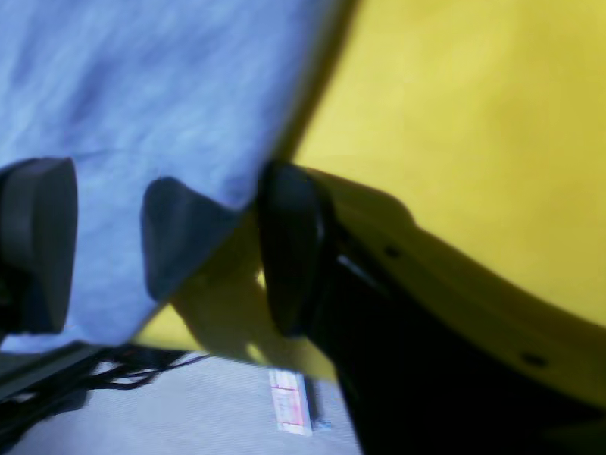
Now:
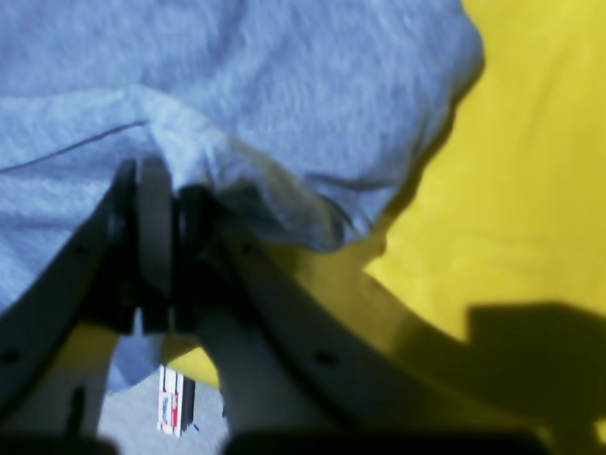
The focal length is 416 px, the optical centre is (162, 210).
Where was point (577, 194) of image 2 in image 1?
out of view
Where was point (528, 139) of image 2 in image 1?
out of view
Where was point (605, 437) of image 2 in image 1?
out of view
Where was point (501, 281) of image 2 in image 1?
out of view
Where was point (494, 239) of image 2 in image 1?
out of view
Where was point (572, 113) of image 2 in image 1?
out of view
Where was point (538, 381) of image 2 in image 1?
out of view
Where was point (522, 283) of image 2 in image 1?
out of view
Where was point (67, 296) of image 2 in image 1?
on the gripper
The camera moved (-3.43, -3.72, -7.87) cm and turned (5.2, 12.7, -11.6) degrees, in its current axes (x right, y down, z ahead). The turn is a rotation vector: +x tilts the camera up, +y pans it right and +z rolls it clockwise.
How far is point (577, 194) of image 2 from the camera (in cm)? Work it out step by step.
In image 1: out of view, so can't triangulate
Estimated depth ~ 14.3 cm
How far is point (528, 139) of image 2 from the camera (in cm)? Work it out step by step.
In image 1: out of view, so can't triangulate
Estimated depth ~ 14.9 cm
